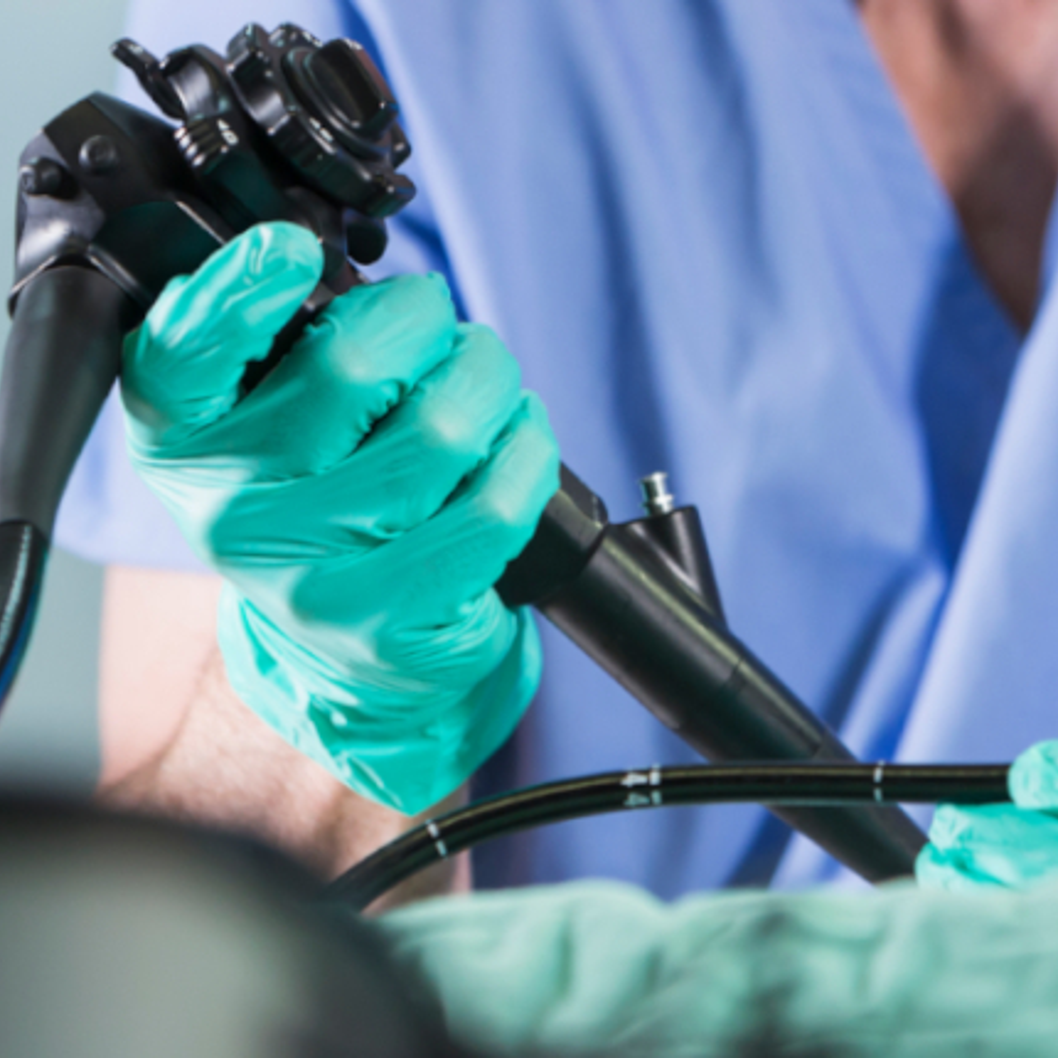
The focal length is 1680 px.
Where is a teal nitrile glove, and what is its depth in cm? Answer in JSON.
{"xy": [350, 505], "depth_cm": 42.4}
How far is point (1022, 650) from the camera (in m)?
0.596
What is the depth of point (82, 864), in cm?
16.5
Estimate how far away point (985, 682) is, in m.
0.591
